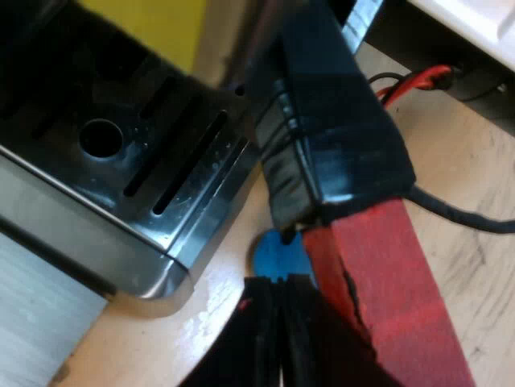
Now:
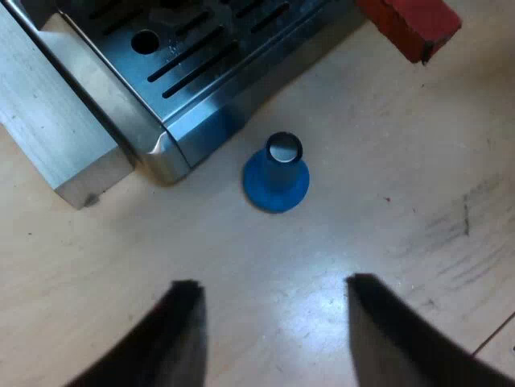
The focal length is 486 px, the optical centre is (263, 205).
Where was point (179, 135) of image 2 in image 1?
[189, 260]
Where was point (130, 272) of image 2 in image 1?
out of view
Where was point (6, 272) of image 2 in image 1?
out of view
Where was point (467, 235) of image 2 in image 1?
[484, 263]
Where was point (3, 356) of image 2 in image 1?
out of view
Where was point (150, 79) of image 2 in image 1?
[127, 192]
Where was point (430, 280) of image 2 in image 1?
[469, 325]
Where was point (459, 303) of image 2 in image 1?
[499, 339]
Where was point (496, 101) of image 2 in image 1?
[465, 113]
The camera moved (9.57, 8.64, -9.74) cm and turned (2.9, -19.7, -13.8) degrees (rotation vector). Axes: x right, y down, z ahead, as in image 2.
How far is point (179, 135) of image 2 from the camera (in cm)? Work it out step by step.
Match in image 1: (189, 260)
Lens distortion: small
Without the rotation = (189, 260) rotated by (-2.9, 19.7, 13.8) degrees = (342, 286)
Shift in x = 342 − 179 = 163 px
Pixels from centre = 342 − 263 = 79 px
Depth = (focal length × move right − pixels from centre × move ahead) ÷ shift = (486 × 9.57 − 79 × (-9.74)) ÷ 163 = (4651.02 − (-769.46)) ÷ 163 = 5420.48 ÷ 163 = 33.3 cm
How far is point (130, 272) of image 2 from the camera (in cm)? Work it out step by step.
Match in image 1: out of view, so can't triangulate
Depth ≈ 35.7 cm
